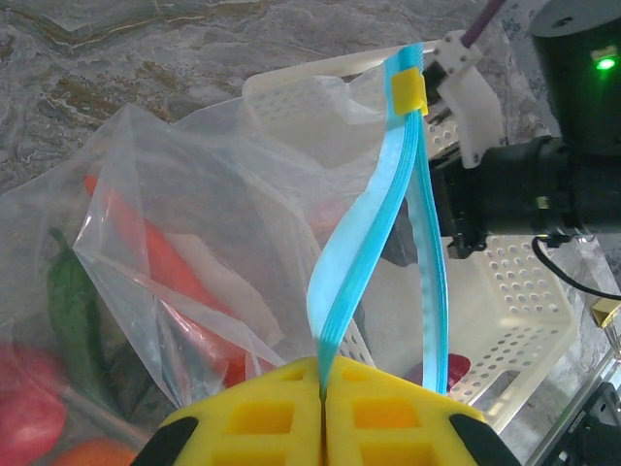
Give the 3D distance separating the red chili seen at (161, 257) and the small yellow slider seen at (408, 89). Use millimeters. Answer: approx. 225 millimeters
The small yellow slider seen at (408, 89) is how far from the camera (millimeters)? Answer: approx. 124 millimeters
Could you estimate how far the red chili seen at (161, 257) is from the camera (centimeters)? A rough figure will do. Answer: approx. 28 centimeters
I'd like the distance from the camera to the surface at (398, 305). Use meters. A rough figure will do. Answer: approx. 0.40 meters
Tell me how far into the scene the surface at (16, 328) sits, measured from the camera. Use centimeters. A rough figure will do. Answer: approx. 25 centimeters
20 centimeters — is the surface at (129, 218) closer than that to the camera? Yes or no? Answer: no
